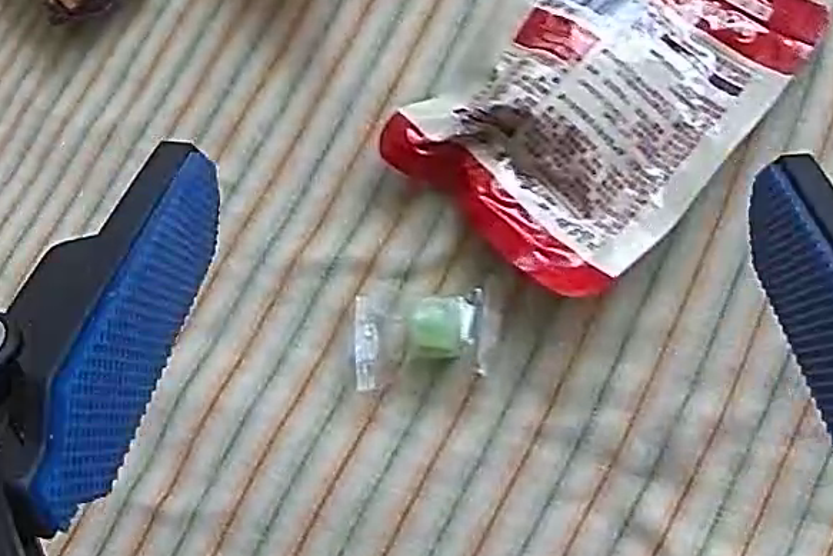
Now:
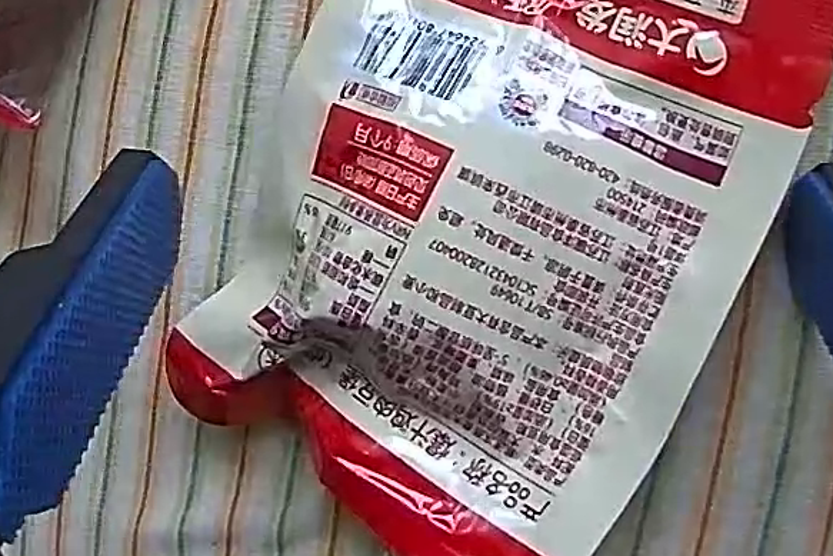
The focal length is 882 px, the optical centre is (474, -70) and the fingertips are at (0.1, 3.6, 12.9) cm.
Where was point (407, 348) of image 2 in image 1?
[549, 133]
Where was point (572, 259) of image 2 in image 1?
[649, 112]
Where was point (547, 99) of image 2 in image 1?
[655, 30]
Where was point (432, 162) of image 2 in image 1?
[588, 42]
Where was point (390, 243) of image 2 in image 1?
[556, 75]
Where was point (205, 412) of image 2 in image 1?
[400, 162]
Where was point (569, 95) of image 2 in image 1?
[666, 32]
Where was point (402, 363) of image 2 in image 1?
[542, 143]
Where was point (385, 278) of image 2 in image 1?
[548, 91]
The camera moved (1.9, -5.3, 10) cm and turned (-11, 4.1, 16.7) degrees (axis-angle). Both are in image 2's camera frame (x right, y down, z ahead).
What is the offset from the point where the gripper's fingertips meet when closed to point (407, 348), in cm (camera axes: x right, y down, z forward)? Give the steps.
Same point in image 1: (549, 133)
Lens distortion: too large to triangulate
Depth ~ 10.9 cm
Right of the camera ~ -0.9 cm
Down from the camera ~ 5.6 cm
From the fingertips = (right, down, depth) - fingertips = (-0.9, 5.6, 10.9) - (0.1, 3.6, 12.9) = (-1.0, 2.0, -2.0) cm
If I closed now, would that point be between the fingertips? maybe
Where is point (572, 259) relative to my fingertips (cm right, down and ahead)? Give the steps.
Same point in image 1: (649, 112)
Lens distortion: large, but it mostly cancels out here
Corrected for the turn = (649, 112) rotated by (11, -4.1, -16.7) degrees = (602, -106)
Shift in y = -106 - 259 = -365 px
Pixels from centre = -106 - (-70) = -36 px
Depth = (focal length * move down - pixels from centre * move ahead) / shift = (882 * (-5.3) - (-36) * 10) / (-365) = (-4674.6 - (-360)) / (-365) = -4314.6 / (-365) = 11.8 cm
Right of the camera ~ 1.4 cm
Down from the camera ~ 4.6 cm
From the fingertips = (right, down, depth) - fingertips = (1.4, 4.6, 11.8) - (0.1, 3.6, 12.9) = (1.3, 1.0, -1.1) cm
If I closed now, would that point be between the fingertips? yes
